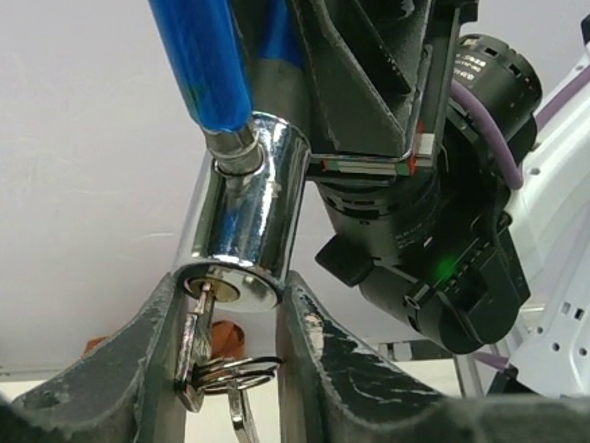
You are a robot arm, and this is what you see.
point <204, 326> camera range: 12.9 centimeters
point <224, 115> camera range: 10.9 centimeters
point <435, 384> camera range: 69.1 centimeters
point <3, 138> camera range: 73.2 centimeters
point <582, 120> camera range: 35.2 centimeters
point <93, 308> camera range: 85.2 centimeters
